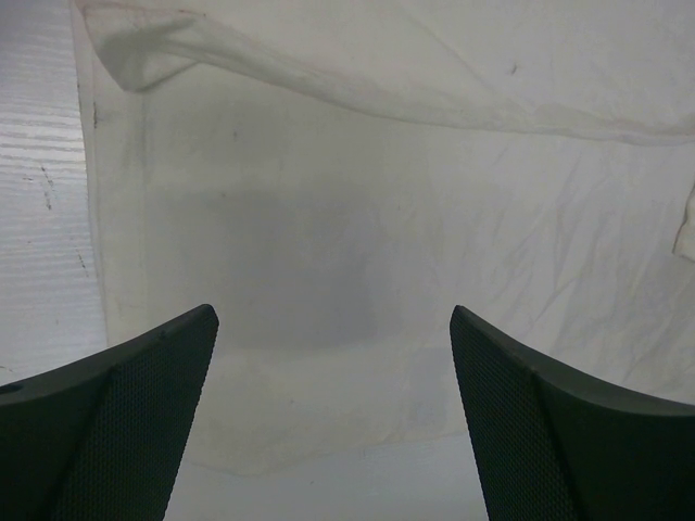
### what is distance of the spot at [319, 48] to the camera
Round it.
22 cm.

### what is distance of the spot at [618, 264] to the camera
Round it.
32 cm.

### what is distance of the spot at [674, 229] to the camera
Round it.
33 cm.

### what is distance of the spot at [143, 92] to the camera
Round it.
20 cm.

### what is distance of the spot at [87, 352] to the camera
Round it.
22 cm.

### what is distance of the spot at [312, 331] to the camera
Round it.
26 cm.

